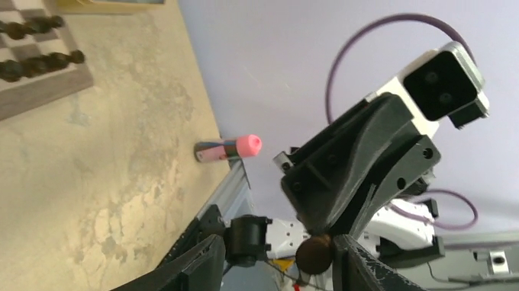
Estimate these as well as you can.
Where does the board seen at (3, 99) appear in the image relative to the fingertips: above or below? The board seen at (3, 99) appears above the fingertips in the image.
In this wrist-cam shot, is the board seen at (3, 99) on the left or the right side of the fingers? Left, that's it.
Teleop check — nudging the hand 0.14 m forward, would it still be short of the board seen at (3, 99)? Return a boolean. True
